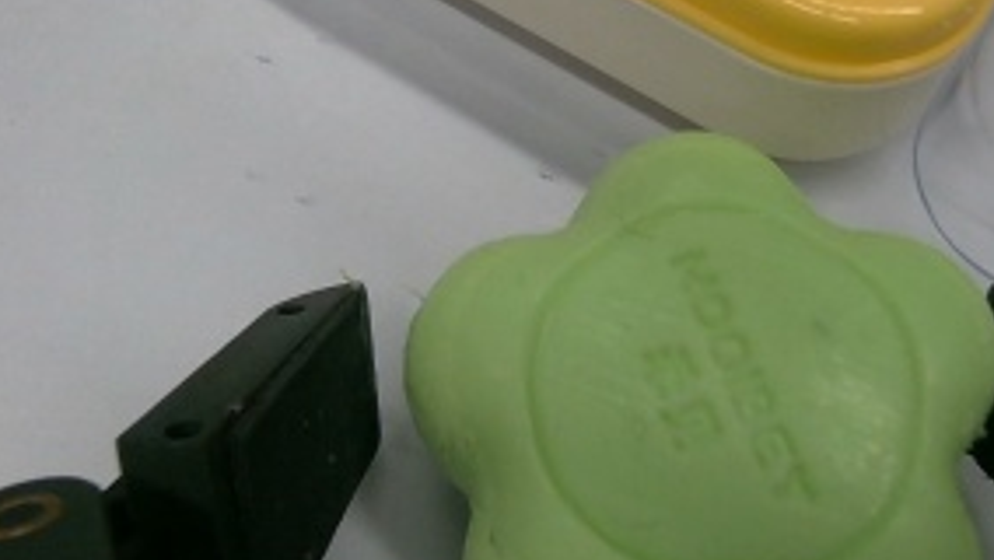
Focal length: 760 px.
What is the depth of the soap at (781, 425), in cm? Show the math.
Physical size ≈ 5.8 cm
Edges: (418, 425), (981, 425)
Size in pixels = 981 − 418 = 563 px
Distance from the camera = focal length × physical size / size in pixels = 760 × 5.8 / 563 = 7.8 cm
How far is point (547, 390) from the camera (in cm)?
7.3
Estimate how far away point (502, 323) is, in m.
0.076
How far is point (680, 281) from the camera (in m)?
0.077
